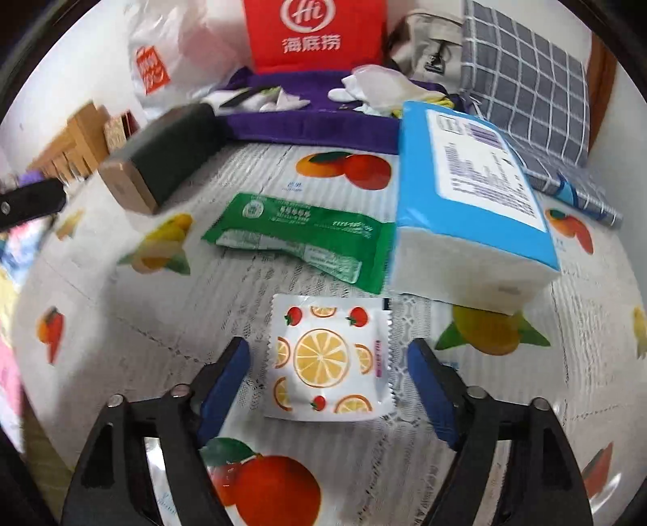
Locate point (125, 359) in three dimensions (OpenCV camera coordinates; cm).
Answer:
(-13.5, 5.6, 11.8)

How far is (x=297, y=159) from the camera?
0.215 metres

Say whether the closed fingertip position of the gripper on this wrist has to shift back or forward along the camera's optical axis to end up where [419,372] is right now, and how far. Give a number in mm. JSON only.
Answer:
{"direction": "back", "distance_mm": 36}

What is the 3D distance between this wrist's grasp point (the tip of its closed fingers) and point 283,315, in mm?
30

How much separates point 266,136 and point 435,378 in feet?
0.838

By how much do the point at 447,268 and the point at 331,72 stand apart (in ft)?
1.269

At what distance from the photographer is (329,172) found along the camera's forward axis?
0.664ft

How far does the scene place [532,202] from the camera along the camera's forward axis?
9.9 cm

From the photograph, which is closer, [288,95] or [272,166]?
[272,166]

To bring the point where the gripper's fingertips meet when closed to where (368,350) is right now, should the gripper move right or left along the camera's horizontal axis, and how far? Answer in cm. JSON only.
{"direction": "right", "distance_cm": 1.9}

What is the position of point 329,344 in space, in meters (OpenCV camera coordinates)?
(0.000, 0.035, 0.124)

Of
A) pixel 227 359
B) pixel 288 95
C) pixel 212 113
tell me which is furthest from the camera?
pixel 288 95

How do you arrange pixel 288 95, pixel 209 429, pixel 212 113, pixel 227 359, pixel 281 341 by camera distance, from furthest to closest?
pixel 288 95 → pixel 212 113 → pixel 281 341 → pixel 227 359 → pixel 209 429

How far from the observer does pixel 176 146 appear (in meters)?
0.181

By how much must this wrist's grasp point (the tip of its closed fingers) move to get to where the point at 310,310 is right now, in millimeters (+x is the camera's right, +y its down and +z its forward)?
(-11, -17, 5)

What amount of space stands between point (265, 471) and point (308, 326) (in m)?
0.081

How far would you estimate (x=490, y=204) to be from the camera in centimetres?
9.7

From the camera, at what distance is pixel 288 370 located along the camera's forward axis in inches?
4.62

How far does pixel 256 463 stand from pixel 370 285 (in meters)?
0.115

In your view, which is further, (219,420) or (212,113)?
(212,113)

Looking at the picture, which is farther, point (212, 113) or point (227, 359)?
point (212, 113)

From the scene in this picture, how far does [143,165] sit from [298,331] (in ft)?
0.627

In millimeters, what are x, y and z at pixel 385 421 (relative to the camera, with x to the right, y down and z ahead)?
(27, 69, 102)

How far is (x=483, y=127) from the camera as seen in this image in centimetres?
14.3

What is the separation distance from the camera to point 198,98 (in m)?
0.324

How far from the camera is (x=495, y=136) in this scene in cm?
13.7

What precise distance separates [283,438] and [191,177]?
247mm
